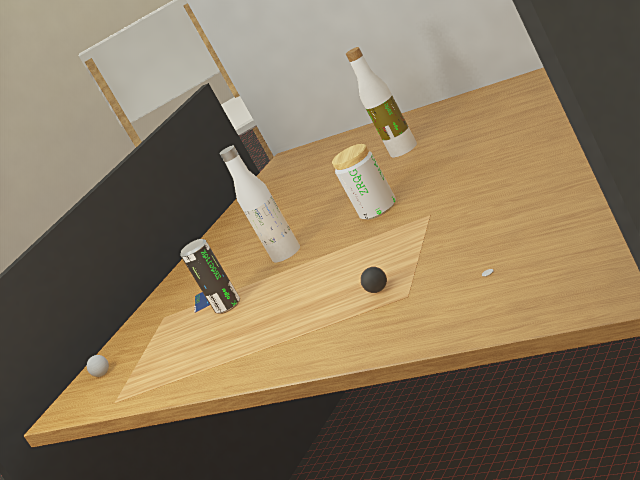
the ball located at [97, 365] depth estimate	2.39 m
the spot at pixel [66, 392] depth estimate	2.43 m
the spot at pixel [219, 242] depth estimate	2.76 m
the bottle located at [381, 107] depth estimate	2.64 m
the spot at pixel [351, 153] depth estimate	2.41 m
